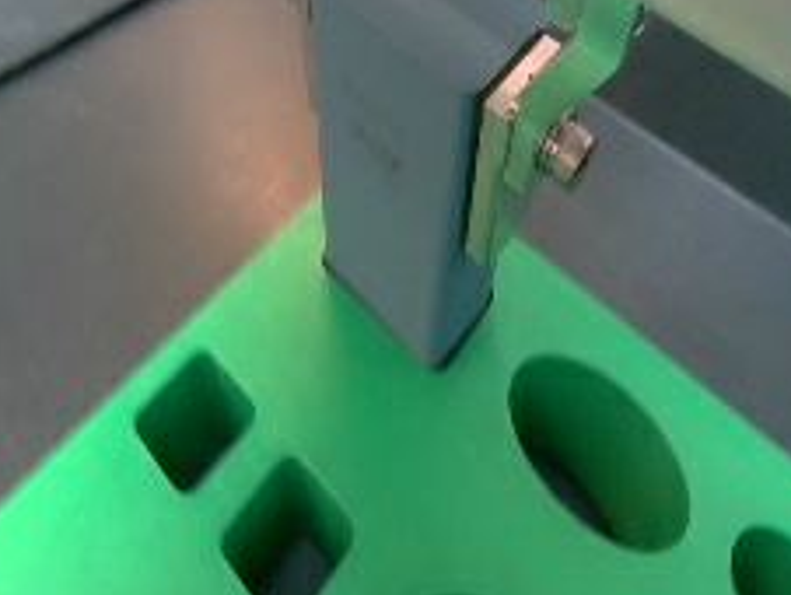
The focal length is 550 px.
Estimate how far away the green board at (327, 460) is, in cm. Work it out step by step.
True size ≈ 21.3 cm
Edges: (50, 460), (789, 460)
Apparent size = 789 − 50 = 739 px
Distance = focal length × true size / apparent size = 550 × 21.3 / 739 = 15.9 cm
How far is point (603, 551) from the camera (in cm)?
14.5
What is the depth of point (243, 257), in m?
0.25
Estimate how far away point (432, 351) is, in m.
0.16
